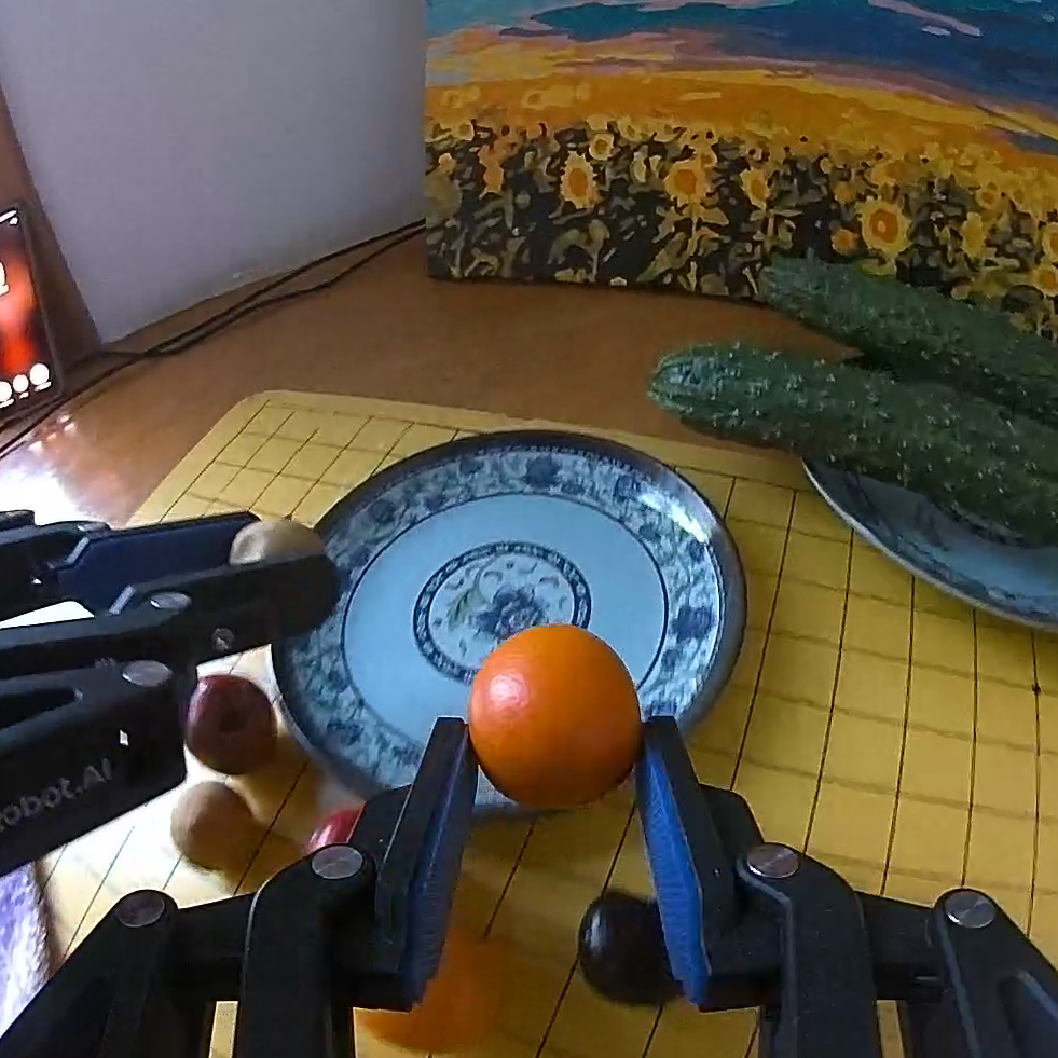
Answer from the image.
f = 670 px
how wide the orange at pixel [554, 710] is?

The real width of the orange at pixel [554, 710] is roughly 3.0 centimetres.

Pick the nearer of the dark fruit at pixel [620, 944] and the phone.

Between the dark fruit at pixel [620, 944] and the phone, the one closer to the camera is the dark fruit.

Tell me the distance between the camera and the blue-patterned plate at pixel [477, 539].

The depth of the blue-patterned plate at pixel [477, 539] is 22.9 centimetres.

